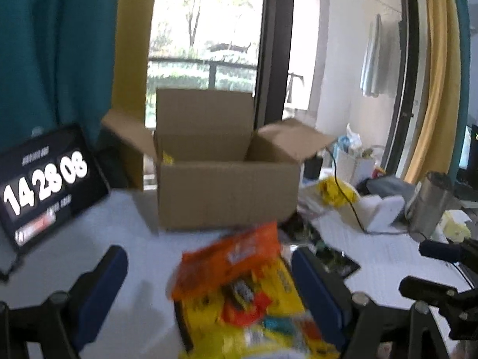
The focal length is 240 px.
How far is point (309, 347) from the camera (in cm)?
21.3
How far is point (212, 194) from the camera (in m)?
0.396
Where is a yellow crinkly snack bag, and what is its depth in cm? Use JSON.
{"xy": [248, 348], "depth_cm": 16.1}
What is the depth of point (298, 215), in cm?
34.8
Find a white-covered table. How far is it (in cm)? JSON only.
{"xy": [140, 260], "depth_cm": 35.3}
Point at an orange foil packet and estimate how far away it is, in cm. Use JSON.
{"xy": [228, 266], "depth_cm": 27.8}
